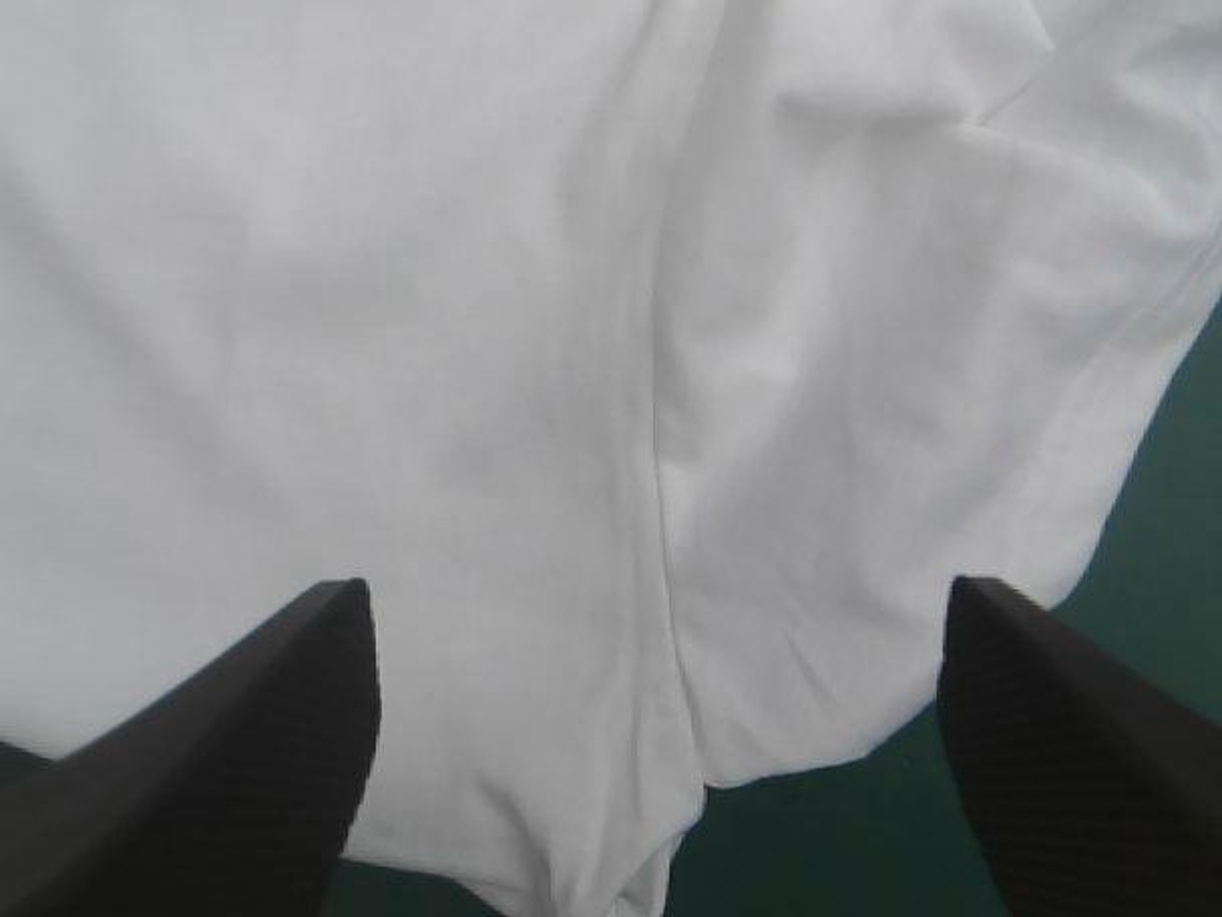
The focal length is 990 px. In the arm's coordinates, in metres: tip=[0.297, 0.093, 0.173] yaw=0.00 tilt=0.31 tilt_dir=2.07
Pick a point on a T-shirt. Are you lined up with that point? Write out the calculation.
T-shirt: at (654, 312)
Spot straight below the gripper: (712, 496)
Gap right in the image: about -0.014 m
Gap up in the image: about 0.040 m
Image right, in the arm's axes = (cos(yaw), sin(yaw)) = (cos(0.00), sin(0.00)) = (1.000, 0.000)
Image up, in the arm's axes = (-sin(yaw), cos(yaw)) = (0.000, 1.000)
Move = gap right * image right + gap up * image up = -0.014 * (1.000, 0.000) + 0.040 * (0.000, 1.000) = (-0.014, 0.040) m
New position = tip + move = (0.297, 0.093) + (-0.014, 0.040) = (0.283, 0.133) m
Length of the move = sqrt((-0.014)^2 + 0.040^2) = 0.042 m
Lined up (within 0.02 m)? 0.042 >= 0.02, so no
